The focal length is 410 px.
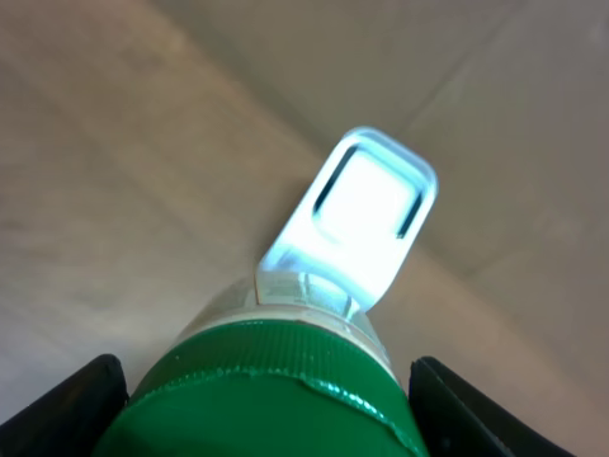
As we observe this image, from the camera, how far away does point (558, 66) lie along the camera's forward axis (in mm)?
278

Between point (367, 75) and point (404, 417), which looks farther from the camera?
point (367, 75)

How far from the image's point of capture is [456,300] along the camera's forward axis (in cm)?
40.5

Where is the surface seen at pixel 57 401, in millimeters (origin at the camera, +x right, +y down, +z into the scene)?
(-42, 30, 66)

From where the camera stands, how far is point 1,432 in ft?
0.187

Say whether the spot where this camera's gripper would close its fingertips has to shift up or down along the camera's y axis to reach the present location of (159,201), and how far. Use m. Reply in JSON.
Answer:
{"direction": "up", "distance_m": 0.057}

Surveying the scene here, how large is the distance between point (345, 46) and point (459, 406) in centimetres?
33.6

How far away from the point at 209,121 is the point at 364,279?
0.702 ft

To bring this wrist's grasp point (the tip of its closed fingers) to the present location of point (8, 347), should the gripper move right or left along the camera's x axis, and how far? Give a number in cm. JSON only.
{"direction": "left", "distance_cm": 18.1}

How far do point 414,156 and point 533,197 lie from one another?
0.323 ft

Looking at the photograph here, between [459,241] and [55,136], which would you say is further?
[459,241]

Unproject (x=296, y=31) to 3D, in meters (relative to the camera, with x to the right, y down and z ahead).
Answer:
(-0.008, -0.179, 0.372)

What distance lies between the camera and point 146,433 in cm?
6.8

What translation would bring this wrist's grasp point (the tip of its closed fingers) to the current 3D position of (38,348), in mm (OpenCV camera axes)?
(-165, 44, 159)

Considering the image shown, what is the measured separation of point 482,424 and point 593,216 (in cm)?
31.9

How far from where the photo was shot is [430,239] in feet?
1.386

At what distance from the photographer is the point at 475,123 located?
1.083 ft

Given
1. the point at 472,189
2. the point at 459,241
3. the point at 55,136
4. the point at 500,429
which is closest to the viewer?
the point at 500,429

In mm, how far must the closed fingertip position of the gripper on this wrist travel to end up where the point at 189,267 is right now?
239

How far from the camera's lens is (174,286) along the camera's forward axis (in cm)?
30.7

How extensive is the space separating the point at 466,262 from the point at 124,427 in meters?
0.395

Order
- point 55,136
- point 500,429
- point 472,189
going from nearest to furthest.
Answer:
1. point 500,429
2. point 55,136
3. point 472,189

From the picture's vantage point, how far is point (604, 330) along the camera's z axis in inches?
14.75

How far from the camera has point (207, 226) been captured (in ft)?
1.118

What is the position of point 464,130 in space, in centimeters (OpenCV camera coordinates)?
(12.7, -7.8, 33.8)

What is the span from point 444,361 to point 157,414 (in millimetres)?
345

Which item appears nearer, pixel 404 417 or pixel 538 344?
pixel 404 417
